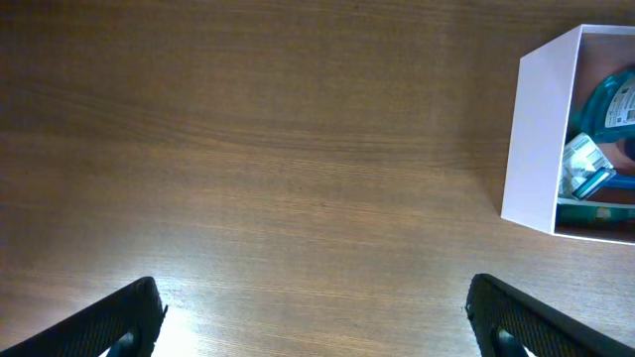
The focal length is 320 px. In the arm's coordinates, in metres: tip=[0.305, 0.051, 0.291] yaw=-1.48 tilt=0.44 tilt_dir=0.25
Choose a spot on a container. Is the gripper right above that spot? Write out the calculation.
Container: at (537, 129)
Spot straight below the gripper: (335, 201)
Gap right in the picture ≈ 0.207 m
Gap up in the picture ≈ 0.083 m
Picture right, in the arm's axes = (cos(yaw), sin(yaw)) = (cos(-1.48), sin(-1.48)) = (0.091, -0.996)
Picture up, in the arm's axes = (-sin(yaw), cos(yaw)) = (0.996, 0.091)
Move = gap right · picture right + gap up · picture up = 0.207 · (0.091, -0.996) + 0.083 · (0.996, 0.091) = (0.102, -0.199) m
Target = tip + move = (0.305, 0.051) + (0.102, -0.199) = (0.407, -0.148) m
Distance to move = √(0.102² + (-0.199)²) = 0.224 m
Lined up (within 0.02 m)? 0.224 ≥ 0.02, so no
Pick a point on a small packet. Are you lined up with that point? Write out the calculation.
Small packet: at (581, 163)
Spot straight below the gripper: (335, 201)
Gap right in the picture ≈ 0.269 m
Gap up in the picture ≈ 0.049 m
Picture right, in the arm's axes = (cos(yaw), sin(yaw)) = (cos(-1.48), sin(-1.48)) = (0.091, -0.996)
Picture up, in the arm's axes = (-sin(yaw), cos(yaw)) = (0.996, 0.091)
Move = gap right · picture right + gap up · picture up = 0.269 · (0.091, -0.996) + 0.049 · (0.996, 0.091) = (0.073, -0.263) m
Target = tip + move = (0.305, 0.051) + (0.073, -0.263) = (0.378, -0.212) m
Distance to move = √(0.073² + (-0.263)²) = 0.273 m
Lined up (within 0.02 m)? 0.273 ≥ 0.02, so no
